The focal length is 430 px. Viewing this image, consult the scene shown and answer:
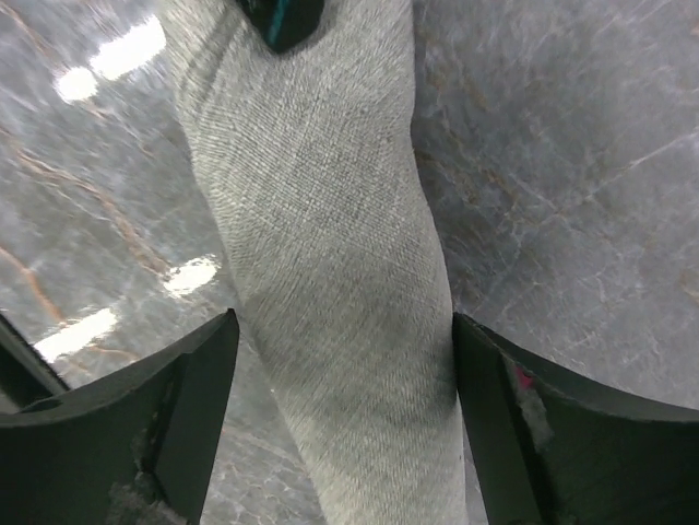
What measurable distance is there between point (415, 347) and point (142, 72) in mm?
115

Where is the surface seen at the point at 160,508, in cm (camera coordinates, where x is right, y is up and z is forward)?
(-3.9, -5.0, 8.7)

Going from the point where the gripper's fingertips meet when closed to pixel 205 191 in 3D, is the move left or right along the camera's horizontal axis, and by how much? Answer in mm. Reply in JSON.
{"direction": "left", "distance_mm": 38}

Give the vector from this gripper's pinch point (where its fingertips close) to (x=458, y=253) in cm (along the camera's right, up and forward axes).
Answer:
(4.2, 2.4, 0.4)

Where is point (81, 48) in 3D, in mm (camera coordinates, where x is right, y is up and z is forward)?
(-78, 63, 124)

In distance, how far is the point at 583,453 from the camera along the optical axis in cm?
6.5

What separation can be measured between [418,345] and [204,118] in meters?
0.085

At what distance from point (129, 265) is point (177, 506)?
0.283 feet

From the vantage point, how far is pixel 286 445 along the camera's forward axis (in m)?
0.185

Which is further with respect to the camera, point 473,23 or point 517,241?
point 517,241

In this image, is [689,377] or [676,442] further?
[689,377]

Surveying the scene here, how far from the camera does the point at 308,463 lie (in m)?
0.139

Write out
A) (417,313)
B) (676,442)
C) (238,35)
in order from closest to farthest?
(676,442) → (238,35) → (417,313)

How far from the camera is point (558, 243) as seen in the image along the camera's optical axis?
153 millimetres

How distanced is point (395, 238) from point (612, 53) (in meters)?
0.090

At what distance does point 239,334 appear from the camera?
0.534 feet

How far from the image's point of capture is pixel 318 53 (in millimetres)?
104

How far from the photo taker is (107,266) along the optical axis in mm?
150

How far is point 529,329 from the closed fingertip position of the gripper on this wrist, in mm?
76

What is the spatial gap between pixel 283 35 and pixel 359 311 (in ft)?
0.233

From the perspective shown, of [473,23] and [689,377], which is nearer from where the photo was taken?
[473,23]

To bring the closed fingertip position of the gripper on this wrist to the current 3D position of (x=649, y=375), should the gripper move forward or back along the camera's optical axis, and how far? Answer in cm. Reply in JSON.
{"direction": "forward", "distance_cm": 2.9}

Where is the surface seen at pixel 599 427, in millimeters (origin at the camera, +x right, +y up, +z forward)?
(37, -24, 61)

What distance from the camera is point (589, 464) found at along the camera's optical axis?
0.064 m

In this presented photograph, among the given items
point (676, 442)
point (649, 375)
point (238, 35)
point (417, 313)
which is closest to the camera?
point (676, 442)

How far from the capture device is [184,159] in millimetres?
137

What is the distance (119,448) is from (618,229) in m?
0.164
